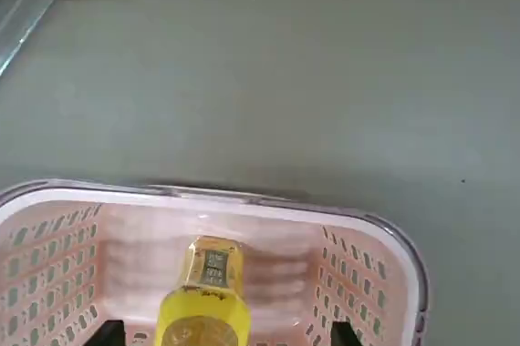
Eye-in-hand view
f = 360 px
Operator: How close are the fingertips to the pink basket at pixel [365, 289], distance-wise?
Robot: 16.7 centimeters
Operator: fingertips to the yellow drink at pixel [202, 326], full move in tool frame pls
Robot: 2.1 centimeters to the left; 2.6 centimeters down; 5.4 centimeters forward
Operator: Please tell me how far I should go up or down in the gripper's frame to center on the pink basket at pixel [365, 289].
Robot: 2.9 centimeters down
